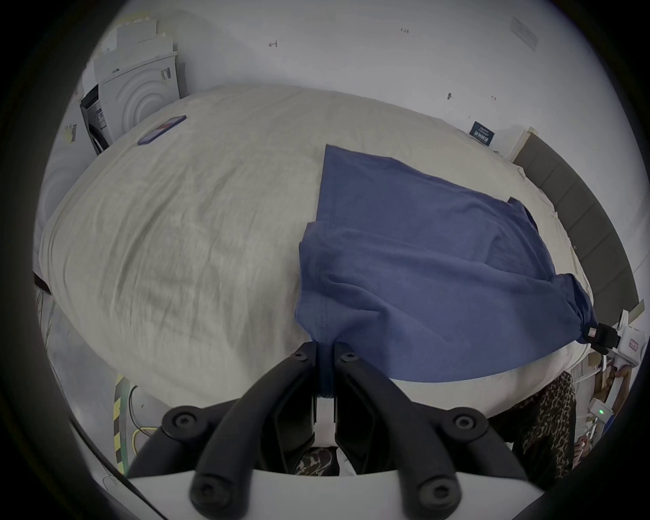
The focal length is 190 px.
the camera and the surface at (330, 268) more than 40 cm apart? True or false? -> False.
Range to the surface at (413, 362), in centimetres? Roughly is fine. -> Maybe 14 cm.
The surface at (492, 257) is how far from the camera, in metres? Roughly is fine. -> The surface at (492, 257) sits about 0.21 m away.
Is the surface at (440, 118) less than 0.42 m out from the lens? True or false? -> False.
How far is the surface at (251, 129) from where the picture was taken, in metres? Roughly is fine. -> Looks like 0.32 m.
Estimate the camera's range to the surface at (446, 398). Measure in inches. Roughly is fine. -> The camera is 5 in from the surface at (446, 398).
